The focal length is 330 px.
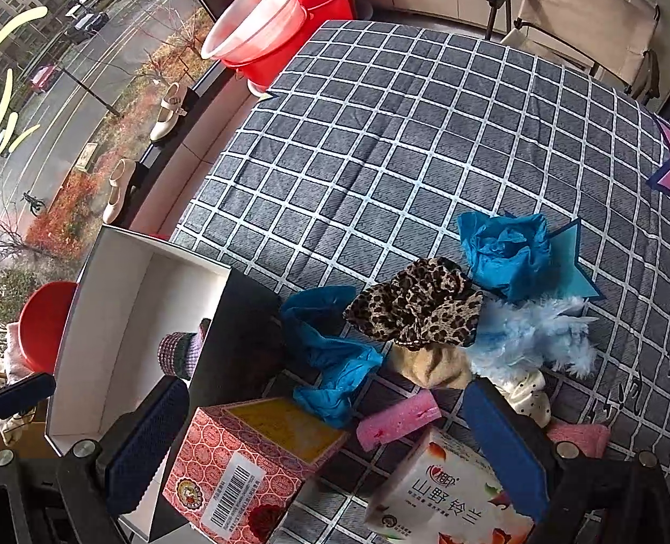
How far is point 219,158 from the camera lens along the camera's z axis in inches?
16.46

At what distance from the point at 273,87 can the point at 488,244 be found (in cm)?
36.7

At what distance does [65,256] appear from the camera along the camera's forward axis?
99.2 centimetres

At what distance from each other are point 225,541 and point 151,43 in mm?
1590

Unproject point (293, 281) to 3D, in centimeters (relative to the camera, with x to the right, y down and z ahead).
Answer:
(-4.2, 1.0, 34.1)

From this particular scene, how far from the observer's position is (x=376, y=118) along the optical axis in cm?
36.9

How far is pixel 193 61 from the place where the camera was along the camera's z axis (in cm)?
104.9

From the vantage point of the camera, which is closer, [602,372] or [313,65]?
[602,372]

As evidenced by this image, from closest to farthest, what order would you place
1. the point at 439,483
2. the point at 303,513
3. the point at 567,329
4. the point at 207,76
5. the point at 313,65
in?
1. the point at 439,483
2. the point at 567,329
3. the point at 303,513
4. the point at 313,65
5. the point at 207,76

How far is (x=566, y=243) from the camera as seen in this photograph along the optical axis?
0.920 ft

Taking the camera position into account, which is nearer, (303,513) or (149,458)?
(149,458)

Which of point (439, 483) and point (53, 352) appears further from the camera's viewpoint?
point (53, 352)

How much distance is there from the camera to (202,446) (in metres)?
0.17

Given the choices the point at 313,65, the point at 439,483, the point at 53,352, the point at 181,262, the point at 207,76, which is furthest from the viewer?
the point at 207,76

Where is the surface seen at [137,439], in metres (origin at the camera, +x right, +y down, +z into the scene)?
(-0.053, 0.045, 0.069)

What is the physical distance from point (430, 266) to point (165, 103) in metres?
1.12

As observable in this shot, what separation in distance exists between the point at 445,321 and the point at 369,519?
0.17m

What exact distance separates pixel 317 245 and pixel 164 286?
0.672 feet

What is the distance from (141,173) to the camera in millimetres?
970

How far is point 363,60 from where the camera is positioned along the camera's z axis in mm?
399

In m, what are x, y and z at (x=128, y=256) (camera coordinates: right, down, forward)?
(-0.259, -0.022, 0.357)

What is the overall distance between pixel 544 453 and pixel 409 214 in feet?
0.95

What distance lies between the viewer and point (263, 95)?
42.8cm
